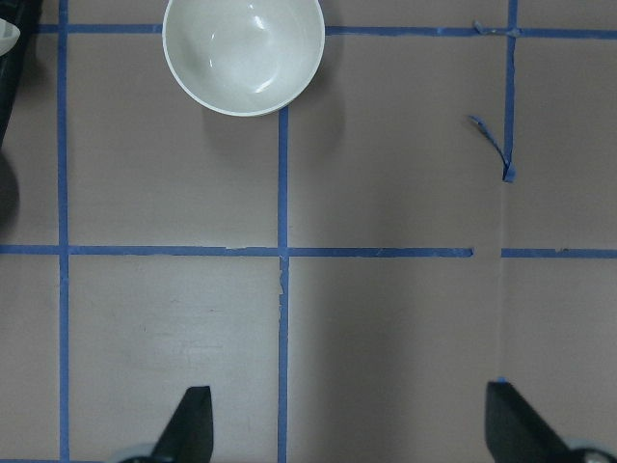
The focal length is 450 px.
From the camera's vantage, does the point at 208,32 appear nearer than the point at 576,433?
Yes

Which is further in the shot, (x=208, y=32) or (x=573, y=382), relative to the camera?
(x=573, y=382)

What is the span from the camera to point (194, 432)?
0.124 m

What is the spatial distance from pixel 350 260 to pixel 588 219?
0.263 meters

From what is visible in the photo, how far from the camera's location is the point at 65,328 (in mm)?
488

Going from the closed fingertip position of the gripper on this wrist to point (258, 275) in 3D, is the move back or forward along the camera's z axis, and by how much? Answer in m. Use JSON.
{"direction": "forward", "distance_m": 0.326}

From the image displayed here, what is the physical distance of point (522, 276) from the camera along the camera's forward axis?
0.487m

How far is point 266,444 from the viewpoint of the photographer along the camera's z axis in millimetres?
493

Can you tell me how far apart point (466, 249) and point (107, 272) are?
390mm

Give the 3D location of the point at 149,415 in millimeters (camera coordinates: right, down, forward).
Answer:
(-177, 200, 491)

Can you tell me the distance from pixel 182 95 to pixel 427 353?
1.267ft

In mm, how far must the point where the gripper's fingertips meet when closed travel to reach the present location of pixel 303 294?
328

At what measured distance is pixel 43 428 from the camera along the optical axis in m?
0.491

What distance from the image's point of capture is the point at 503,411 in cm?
13.0

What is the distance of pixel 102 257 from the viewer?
48.5cm

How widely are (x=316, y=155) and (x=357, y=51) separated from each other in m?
0.119

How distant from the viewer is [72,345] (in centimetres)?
48.9

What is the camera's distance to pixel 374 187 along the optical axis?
48.4 centimetres

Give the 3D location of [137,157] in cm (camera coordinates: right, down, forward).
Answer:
(-18.7, -8.2, 48.2)

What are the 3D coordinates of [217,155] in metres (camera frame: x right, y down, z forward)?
(-0.101, -0.084, 0.482)

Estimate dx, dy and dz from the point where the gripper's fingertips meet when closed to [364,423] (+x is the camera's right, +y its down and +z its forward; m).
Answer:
(0.047, 0.152, 0.332)

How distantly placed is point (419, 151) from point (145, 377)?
1.271 ft

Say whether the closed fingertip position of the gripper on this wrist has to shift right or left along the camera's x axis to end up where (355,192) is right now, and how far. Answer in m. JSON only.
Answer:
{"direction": "right", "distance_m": 0.035}

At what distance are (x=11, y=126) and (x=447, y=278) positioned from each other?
500 mm
